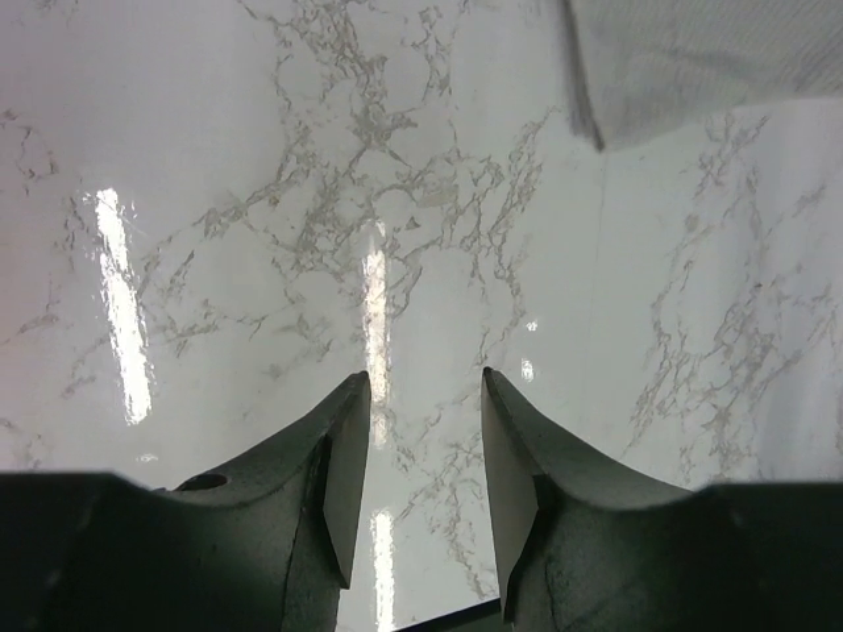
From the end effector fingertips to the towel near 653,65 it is 11 in.
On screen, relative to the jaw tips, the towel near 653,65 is higher.
